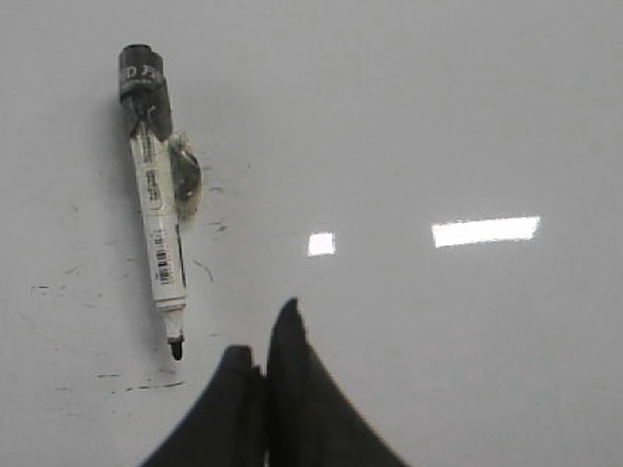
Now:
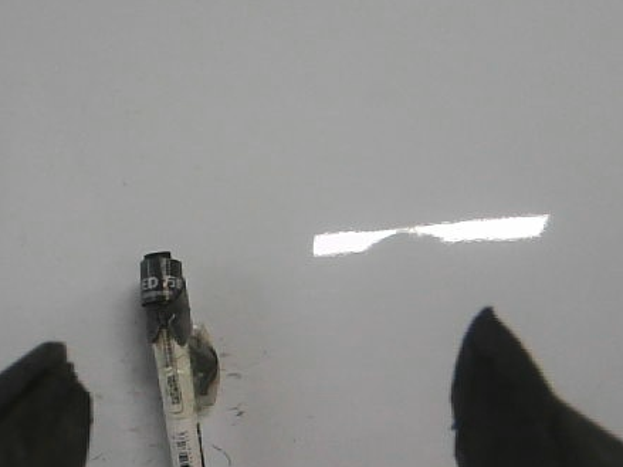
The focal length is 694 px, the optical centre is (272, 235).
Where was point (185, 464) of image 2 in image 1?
[162, 262]
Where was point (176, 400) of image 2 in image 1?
[154, 196]
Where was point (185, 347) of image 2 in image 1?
[165, 144]
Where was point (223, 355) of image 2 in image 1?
[205, 169]
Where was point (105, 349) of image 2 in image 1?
[81, 160]
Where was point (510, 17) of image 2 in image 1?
out of view
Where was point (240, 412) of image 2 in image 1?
[222, 227]
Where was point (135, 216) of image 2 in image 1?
[115, 24]
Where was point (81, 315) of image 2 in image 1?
[56, 124]
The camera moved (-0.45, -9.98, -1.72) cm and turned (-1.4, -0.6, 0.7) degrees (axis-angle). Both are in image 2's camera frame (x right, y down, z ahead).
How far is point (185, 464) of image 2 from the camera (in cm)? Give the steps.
Match in image 1: (162, 262)
Lens distortion: small
Corrected for the turn = (162, 262) rotated by (1.4, 0.6, -0.7) degrees = (170, 246)
Disparity in y = 246 − 464 = -218 px
Pixels from centre = 246 − 235 = 11 px
Depth = (focal length × move down − pixels from centre × move ahead) / disparity = (694 × (-9.98) − 11 × (-1.72)) / (-218) = (-6926.12 − (-18.92)) / (-218) = -6907.2 / (-218) = 31.7 cm
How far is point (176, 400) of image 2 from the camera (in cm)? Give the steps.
Match in image 1: (154, 196)
Lens distortion: small
Corrected for the turn = (154, 196) rotated by (1.4, 0.6, -0.7) degrees = (161, 180)
Disparity in y = 180 − 400 = -220 px
Pixels from centre = 180 − 235 = -55 px
Depth = (focal length × move down − pixels from centre × move ahead) / disparity = (694 × (-9.98) − (-55) × (-1.72)) / (-220) = (-6926.12 − 94.6) / (-220) = -7020.72 / (-220) = 31.9 cm
